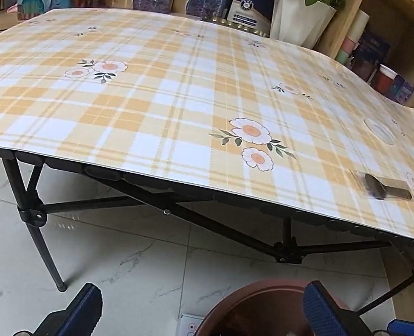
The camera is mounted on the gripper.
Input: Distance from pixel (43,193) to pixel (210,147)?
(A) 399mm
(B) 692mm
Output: (B)
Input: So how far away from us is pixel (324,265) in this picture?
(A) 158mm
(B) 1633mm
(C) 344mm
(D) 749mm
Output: (D)
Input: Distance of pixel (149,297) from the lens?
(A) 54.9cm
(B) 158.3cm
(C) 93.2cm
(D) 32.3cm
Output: (A)
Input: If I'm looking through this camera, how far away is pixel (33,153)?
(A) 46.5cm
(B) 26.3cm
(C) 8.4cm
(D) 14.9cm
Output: (D)
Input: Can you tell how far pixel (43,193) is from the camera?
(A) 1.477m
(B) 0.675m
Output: (B)
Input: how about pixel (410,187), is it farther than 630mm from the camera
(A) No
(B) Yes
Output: (A)
